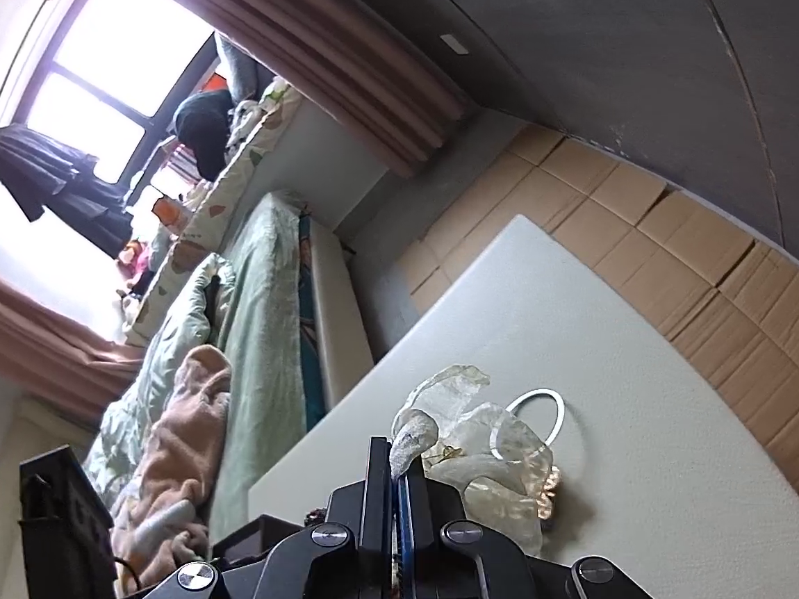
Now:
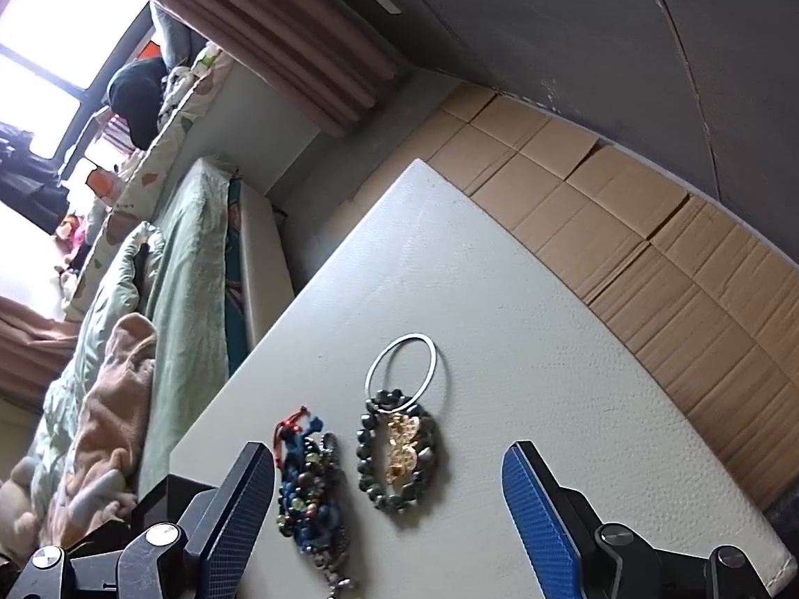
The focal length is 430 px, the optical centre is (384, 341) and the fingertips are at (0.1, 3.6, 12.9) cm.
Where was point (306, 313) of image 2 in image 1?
[406, 362]
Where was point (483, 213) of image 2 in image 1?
[597, 274]
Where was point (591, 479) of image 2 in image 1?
[700, 528]
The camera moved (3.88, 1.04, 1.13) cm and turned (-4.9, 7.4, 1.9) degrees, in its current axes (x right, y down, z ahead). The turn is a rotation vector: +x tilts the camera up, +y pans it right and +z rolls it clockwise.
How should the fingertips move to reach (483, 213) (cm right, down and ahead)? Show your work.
Match in image 1: (597, 274)
Lens distortion: too large to triangulate
Estimated depth ≈ 24.9 cm
Right of the camera ≈ 6.0 cm
Down from the camera ≈ -7.8 cm
Offset = (right, down, depth) - fingertips = (6.0, -7.8, 24.9) - (0.1, 3.6, 12.9) = (5.9, -11.4, 12.0) cm
Would closing now pinch that exact spot? no
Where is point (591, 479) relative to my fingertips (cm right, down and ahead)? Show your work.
Match in image 1: (700, 528)
Lens distortion: too large to triangulate
Estimated depth ≈ 14.7 cm
Right of the camera ≈ 8.0 cm
Down from the camera ≈ 5.4 cm
Offset = (right, down, depth) - fingertips = (8.0, 5.4, 14.7) - (0.1, 3.6, 12.9) = (7.9, 1.8, 1.8) cm
Would closing now pinch that exact spot? no
